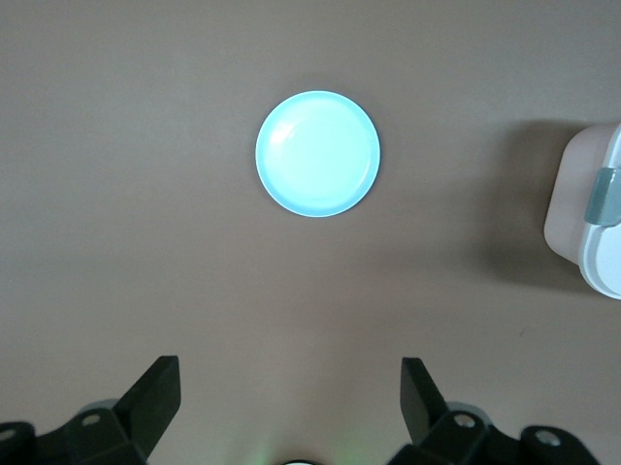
Q1. left or right to line up w/ the box at <588, 222>? Answer in a sentence.
A1. To grasp the box at <588, 222>, the jaws have to slide right.

Q2. How far forward, along the gripper's axis, is the box at <588, 222> from the tips of the jaws? Answer in a sentence.
A2. The approach depth from the fingertips to the box at <588, 222> is about 28.0 cm.

Q3. Give the up/down error between the gripper's forward axis and the box at <588, 222>, measured in the wrist camera view. Answer in a sentence.
A3. The gripper-frame vertical offset from the gripper line to the box at <588, 222> comes out to 5.5 cm up.

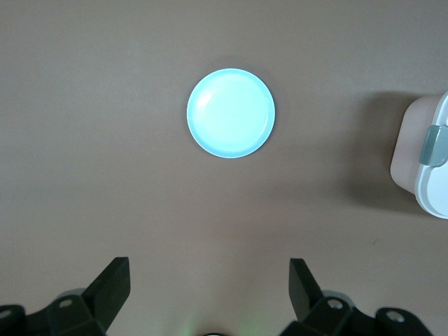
Q4. left or right to line up w/ the white box at <428, 164>? Answer in a sentence.
A4. To grasp the white box at <428, 164>, the jaws have to slide right.

Q5. How far forward, along the gripper's axis, is the white box at <428, 164> from the tips of the jaws? Answer in a sentence.
A5. The approach depth from the fingertips to the white box at <428, 164> is about 28.0 cm.

Q6. Give the up/down error between the gripper's forward axis and the white box at <428, 164>, measured in the wrist camera view. Answer in a sentence.
A6. The gripper-frame vertical offset from the gripper line to the white box at <428, 164> comes out to 4.8 cm up.

